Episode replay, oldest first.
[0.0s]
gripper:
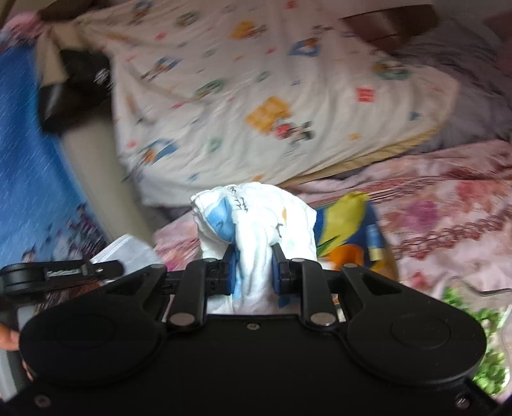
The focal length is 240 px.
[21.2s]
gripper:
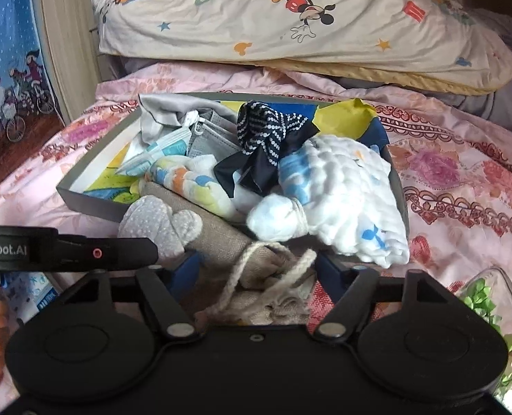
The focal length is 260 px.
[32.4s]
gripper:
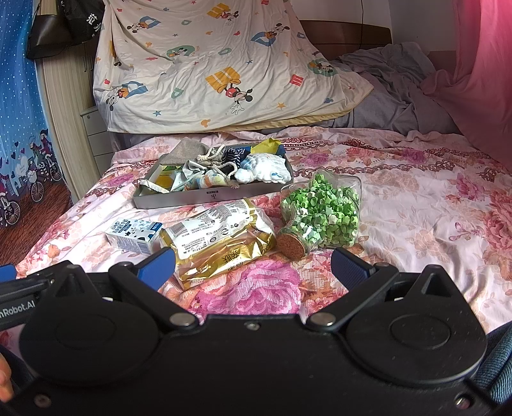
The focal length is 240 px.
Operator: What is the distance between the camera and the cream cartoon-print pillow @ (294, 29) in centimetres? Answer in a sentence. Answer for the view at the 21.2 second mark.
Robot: The z-distance from the camera to the cream cartoon-print pillow @ (294, 29) is 39.6 cm.
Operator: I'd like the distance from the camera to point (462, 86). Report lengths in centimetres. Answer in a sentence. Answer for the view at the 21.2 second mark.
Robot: The depth at point (462, 86) is 33.0 cm.
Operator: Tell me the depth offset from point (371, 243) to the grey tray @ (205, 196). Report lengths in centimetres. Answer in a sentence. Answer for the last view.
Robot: Subtracting the depth of point (371, 243) from that of the grey tray @ (205, 196) gives 9.6 cm.
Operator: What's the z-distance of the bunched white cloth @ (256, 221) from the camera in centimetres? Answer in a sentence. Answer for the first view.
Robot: The image puts the bunched white cloth @ (256, 221) at a depth of 13.0 cm.
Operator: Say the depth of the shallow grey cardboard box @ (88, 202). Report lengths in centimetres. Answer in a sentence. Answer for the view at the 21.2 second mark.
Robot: The z-distance from the camera to the shallow grey cardboard box @ (88, 202) is 24.1 cm.
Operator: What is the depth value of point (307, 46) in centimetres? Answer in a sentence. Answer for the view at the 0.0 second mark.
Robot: In camera coordinates, point (307, 46) has a depth of 64.2 cm.
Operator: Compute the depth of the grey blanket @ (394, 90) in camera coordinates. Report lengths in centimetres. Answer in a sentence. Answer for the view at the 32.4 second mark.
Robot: The depth of the grey blanket @ (394, 90) is 77.2 cm.
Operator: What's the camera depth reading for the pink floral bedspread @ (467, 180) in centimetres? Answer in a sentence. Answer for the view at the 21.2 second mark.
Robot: The camera sees the pink floral bedspread @ (467, 180) at a depth of 26.3 cm.
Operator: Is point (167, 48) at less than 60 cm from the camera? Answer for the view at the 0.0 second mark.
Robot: no
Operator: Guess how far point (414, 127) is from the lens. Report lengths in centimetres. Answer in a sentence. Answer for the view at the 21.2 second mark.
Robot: The estimated depth of point (414, 127) from the camera is 33.9 cm.
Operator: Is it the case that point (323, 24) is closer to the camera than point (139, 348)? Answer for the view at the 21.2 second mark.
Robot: no
